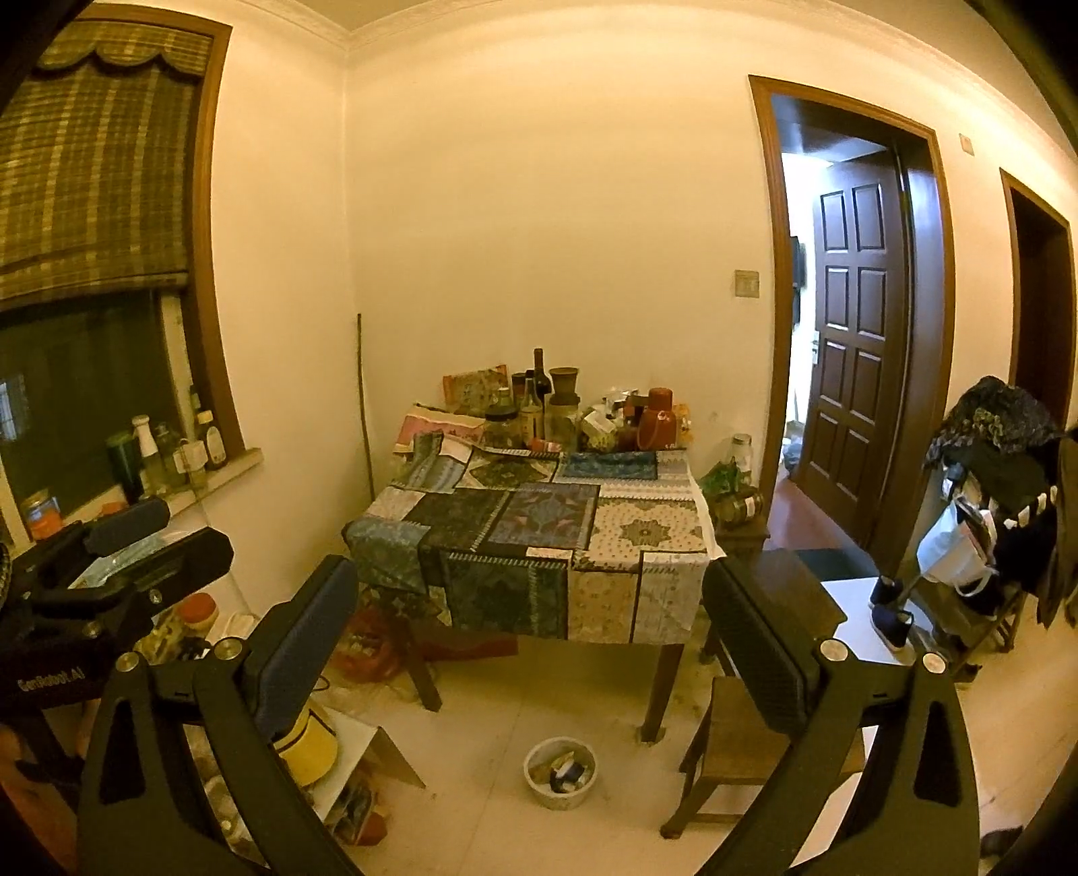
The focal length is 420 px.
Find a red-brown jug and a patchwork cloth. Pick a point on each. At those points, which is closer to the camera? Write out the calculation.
Red-brown jug: at (657, 424), depth ≈ 97.5 cm
Patchwork cloth: at (539, 526), depth ≈ 80.0 cm
Comparison: 80.0 < 97.5
Closer to the camera: patchwork cloth
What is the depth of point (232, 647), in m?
0.069
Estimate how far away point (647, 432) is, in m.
1.004
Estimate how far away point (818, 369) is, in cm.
185.0
